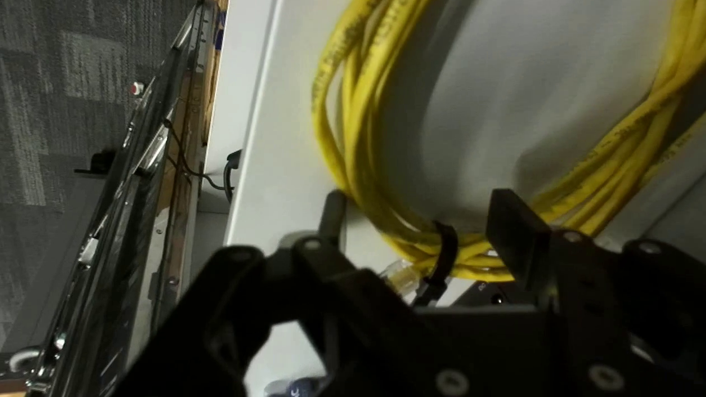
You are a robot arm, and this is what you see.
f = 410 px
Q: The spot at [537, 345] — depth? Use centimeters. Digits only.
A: 8.5
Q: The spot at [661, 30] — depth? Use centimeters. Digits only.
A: 15.5
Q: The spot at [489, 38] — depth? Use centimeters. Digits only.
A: 14.7
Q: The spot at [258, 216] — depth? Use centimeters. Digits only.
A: 16.8
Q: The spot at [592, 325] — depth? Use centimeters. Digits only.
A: 8.0
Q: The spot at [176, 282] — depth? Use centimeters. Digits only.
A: 46.4
